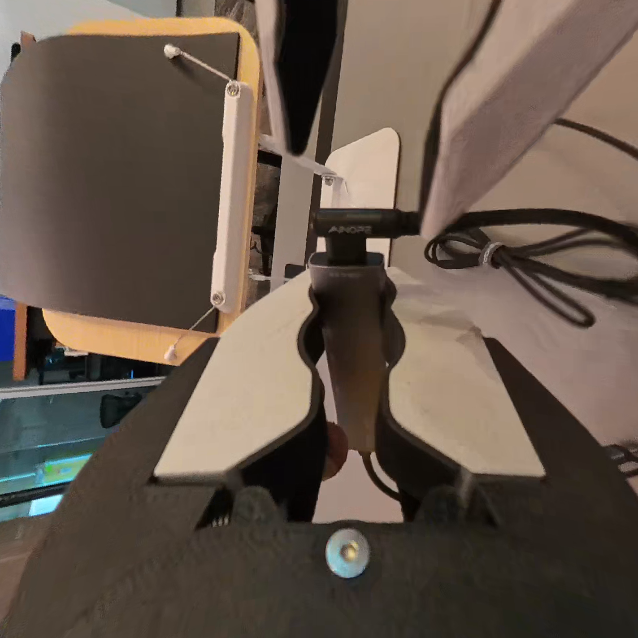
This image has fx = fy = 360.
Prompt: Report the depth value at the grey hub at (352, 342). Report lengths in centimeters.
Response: It's roughly 11.4 cm from the lens.

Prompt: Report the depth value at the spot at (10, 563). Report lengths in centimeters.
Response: It's roughly 298.1 cm from the lens.

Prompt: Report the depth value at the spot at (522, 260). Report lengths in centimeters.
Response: It's roughly 26.3 cm from the lens.

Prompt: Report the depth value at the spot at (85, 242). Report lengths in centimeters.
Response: It's roughly 40.6 cm from the lens.

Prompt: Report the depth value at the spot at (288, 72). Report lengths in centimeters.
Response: It's roughly 7.1 cm from the lens.

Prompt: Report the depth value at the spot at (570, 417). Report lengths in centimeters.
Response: It's roughly 6.9 cm from the lens.

